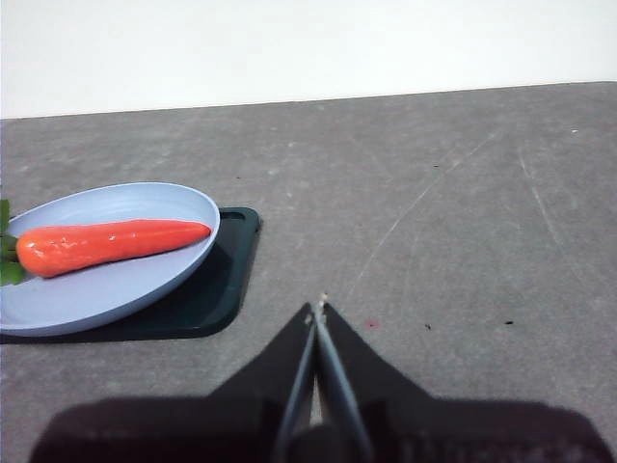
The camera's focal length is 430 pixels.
Given the spot at pixel column 116, row 188 and the spot at pixel column 576, row 305, the farther one from the lens is the spot at pixel column 116, row 188.
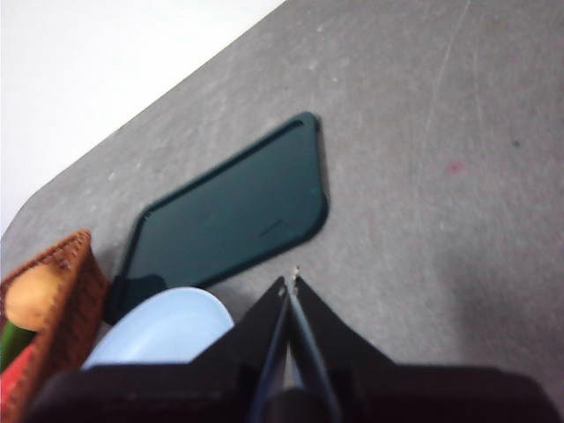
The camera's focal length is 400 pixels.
Given the spot at pixel column 200, row 205 and the spot at pixel column 201, row 149, the farther one from the lens is the spot at pixel column 201, row 149.
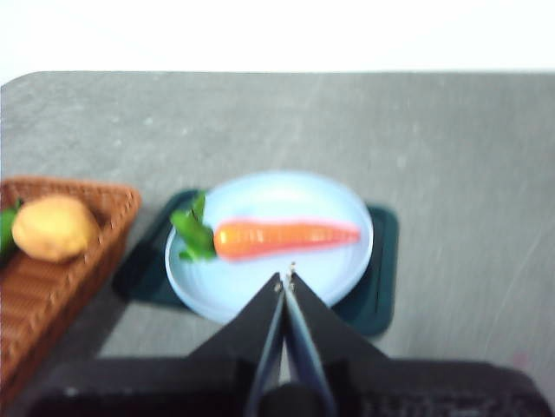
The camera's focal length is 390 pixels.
Given the spot at pixel column 485, row 21 and the spot at pixel column 492, row 332, the farther one from the lens is the spot at pixel column 485, row 21.
